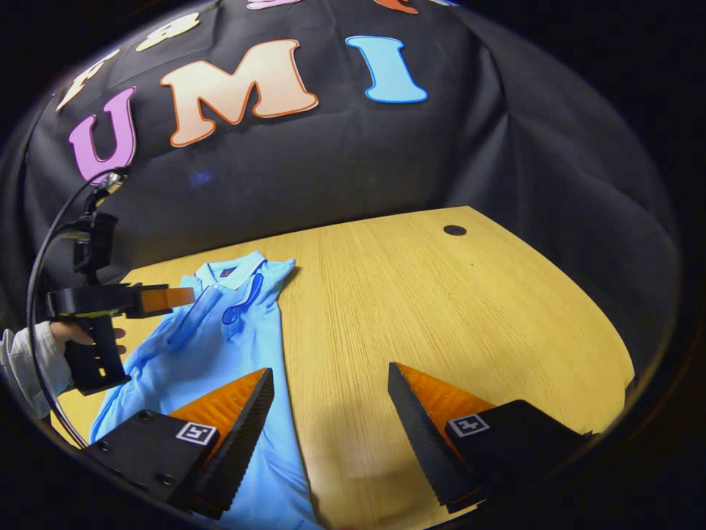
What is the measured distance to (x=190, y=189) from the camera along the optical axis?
439 millimetres

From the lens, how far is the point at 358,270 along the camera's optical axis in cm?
39.8

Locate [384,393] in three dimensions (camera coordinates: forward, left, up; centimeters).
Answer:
(20.3, -3.5, -14.5)

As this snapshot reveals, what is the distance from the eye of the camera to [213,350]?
0.263 m

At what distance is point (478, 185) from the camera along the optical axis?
2.049 feet

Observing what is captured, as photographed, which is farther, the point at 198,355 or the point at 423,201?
the point at 423,201

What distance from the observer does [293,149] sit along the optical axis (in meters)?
0.456

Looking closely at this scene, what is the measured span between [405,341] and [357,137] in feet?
1.599

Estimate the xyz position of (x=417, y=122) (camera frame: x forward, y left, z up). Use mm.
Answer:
(474, -173, 403)

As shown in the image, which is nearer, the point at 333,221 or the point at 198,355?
the point at 198,355

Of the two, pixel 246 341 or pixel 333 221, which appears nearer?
pixel 246 341

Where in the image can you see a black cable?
(40, 258)

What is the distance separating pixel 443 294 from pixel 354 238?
25.4cm

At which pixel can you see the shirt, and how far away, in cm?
(223, 331), 28.7 cm

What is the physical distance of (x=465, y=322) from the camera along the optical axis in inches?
10.54

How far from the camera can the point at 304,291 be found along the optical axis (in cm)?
36.4

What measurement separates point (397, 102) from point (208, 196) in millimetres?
528

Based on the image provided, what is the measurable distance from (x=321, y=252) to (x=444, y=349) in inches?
12.47

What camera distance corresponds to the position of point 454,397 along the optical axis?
3.67 inches
